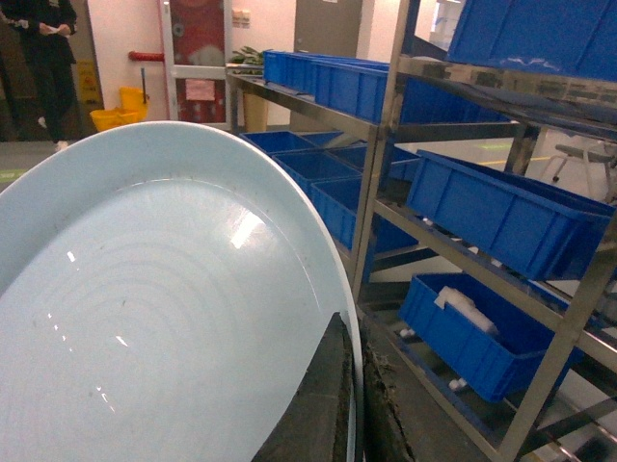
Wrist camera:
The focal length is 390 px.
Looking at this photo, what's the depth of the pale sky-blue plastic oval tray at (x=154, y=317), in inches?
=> ~5in
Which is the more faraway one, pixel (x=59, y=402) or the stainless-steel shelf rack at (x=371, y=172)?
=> the stainless-steel shelf rack at (x=371, y=172)
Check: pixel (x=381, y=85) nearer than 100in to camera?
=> yep
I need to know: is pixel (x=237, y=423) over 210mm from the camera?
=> nope
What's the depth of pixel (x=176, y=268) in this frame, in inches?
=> ~5in
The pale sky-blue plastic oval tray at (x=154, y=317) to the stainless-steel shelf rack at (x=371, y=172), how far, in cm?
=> ~118cm
